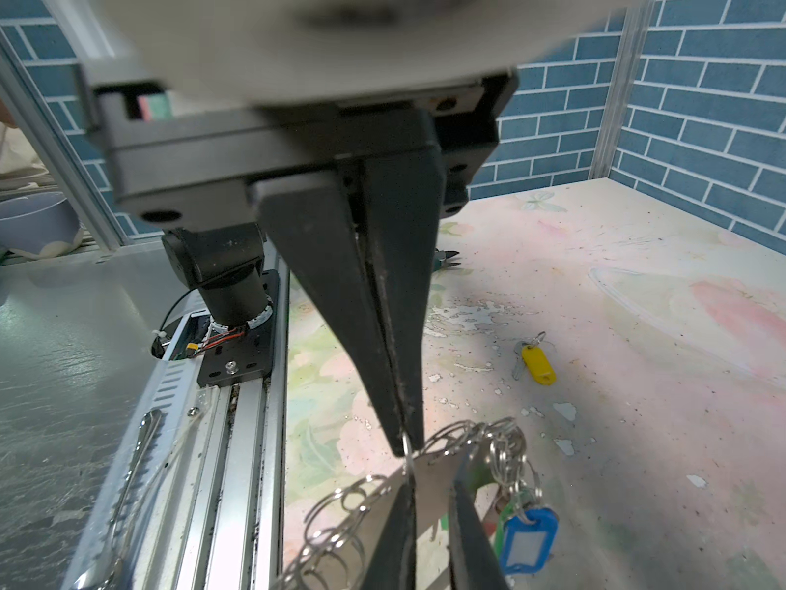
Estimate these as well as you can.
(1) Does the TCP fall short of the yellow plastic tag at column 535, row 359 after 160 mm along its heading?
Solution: Yes
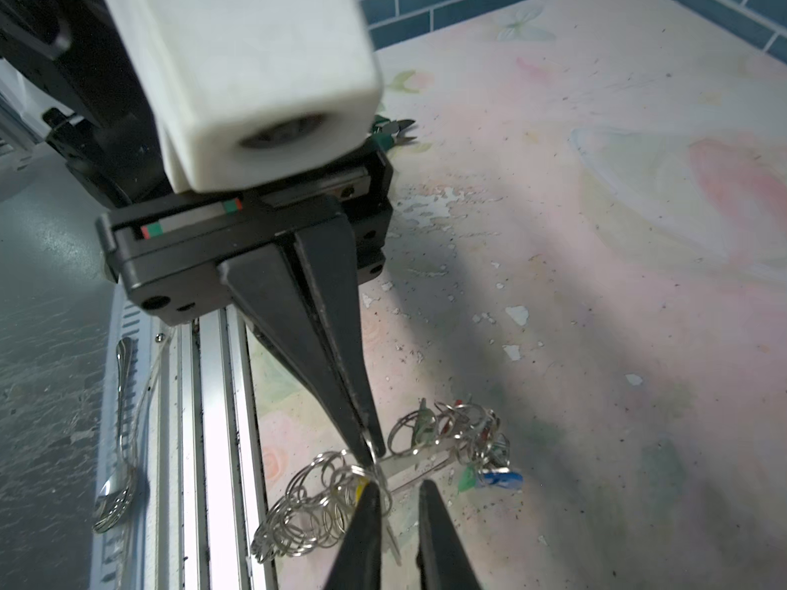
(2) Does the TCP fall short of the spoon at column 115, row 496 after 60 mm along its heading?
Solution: Yes
